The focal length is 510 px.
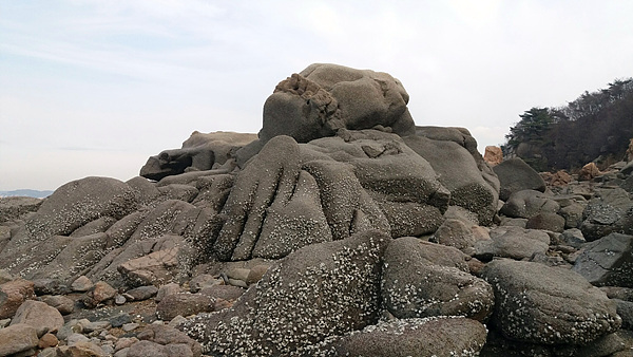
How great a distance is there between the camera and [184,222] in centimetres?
1048

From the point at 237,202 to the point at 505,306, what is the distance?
19.2 ft

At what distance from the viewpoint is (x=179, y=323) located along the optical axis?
649cm

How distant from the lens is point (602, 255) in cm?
813

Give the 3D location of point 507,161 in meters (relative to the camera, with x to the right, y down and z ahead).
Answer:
(7.93, -0.72, 21.09)

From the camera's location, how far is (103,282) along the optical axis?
8328 millimetres

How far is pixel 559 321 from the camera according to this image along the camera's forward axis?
5695mm

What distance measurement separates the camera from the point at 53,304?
24.3ft

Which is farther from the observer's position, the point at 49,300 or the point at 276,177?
the point at 276,177

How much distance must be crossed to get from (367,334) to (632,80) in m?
53.4

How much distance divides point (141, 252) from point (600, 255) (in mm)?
7922

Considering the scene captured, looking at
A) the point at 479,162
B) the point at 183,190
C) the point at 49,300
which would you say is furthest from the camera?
the point at 479,162

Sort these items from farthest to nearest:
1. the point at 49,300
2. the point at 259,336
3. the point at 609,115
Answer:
1. the point at 609,115
2. the point at 49,300
3. the point at 259,336

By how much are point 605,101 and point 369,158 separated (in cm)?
4585

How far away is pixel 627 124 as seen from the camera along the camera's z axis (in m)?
39.7

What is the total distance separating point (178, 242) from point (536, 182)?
1519 cm

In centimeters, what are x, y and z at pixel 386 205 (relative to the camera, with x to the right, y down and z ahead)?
(164, 63, 1194)

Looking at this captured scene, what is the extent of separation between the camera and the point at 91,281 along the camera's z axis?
28.8 feet

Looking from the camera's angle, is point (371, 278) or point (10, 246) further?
point (10, 246)

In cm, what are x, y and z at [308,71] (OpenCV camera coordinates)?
(-28, -374, 1780)

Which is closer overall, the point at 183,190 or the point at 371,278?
the point at 371,278

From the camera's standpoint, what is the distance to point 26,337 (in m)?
5.64

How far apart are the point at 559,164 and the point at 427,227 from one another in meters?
37.4
